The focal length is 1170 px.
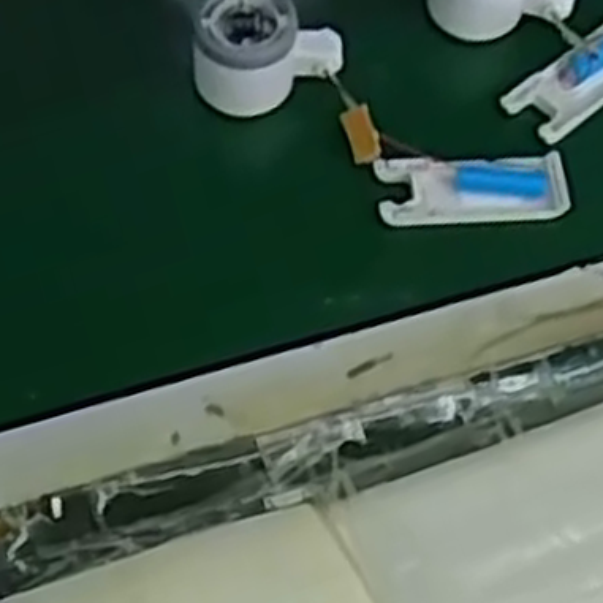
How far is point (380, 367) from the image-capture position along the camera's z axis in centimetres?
62.4

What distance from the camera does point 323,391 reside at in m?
0.617

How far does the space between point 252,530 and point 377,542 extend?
0.201 feet

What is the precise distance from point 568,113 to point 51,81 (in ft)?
1.219

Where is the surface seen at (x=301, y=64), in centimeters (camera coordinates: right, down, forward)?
(-0.1, -13.5, 70.2)

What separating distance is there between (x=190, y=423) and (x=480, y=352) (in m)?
0.157

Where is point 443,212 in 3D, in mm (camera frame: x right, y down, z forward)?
(79, -48, 677)

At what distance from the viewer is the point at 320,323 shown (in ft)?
2.132

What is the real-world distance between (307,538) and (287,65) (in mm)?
284

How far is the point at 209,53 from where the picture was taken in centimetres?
67.5

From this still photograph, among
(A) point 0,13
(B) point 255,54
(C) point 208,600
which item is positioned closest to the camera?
(C) point 208,600

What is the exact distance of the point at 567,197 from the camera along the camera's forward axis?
677mm

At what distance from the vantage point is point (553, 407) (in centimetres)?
61.8

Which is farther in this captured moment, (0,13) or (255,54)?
(0,13)

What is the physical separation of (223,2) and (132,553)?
32.1 cm

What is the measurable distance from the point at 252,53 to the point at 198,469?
0.237 metres

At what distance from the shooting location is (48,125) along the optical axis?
86.8cm

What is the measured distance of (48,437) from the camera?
584 mm

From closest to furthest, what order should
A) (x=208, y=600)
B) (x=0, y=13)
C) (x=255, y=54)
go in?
(x=208, y=600) → (x=255, y=54) → (x=0, y=13)

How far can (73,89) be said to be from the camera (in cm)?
87.0

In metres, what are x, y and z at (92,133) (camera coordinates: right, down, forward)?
(-0.151, -0.120, 0.860)

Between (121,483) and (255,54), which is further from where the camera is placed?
(255,54)
